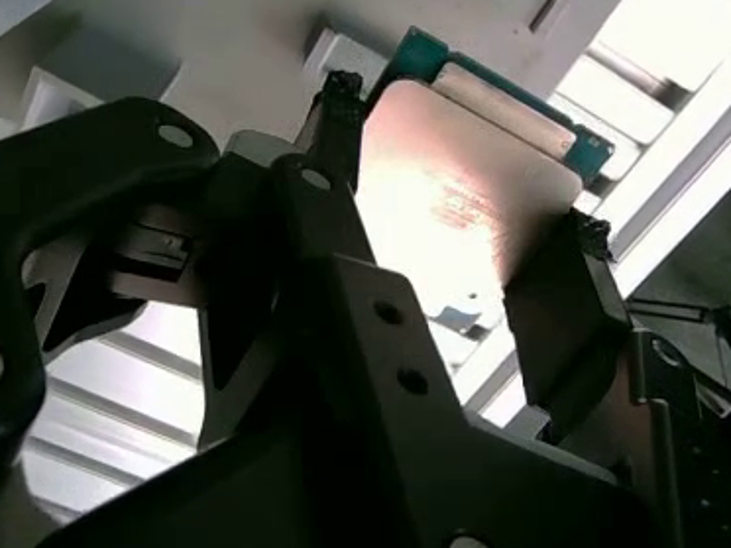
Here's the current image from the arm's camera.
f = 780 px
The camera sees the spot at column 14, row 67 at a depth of twenty-five centimetres.
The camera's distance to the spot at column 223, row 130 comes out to twenty-six centimetres.
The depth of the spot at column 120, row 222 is ten centimetres.
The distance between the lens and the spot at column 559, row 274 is fourteen centimetres.
